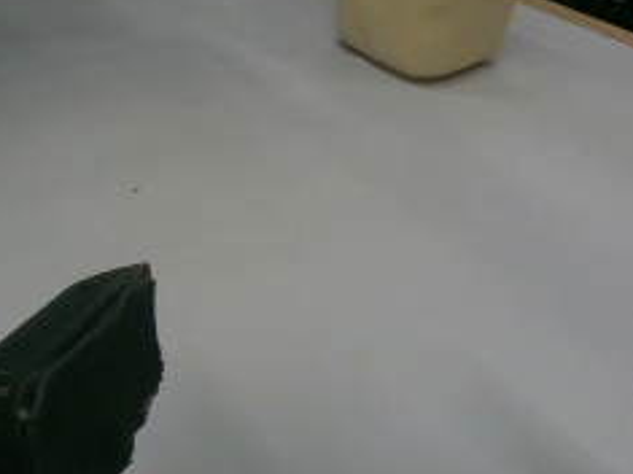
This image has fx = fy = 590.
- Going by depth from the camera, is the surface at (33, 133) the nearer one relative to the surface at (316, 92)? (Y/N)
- Y.
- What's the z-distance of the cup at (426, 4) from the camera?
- 30.1 cm.
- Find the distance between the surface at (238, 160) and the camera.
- 25.9 cm.
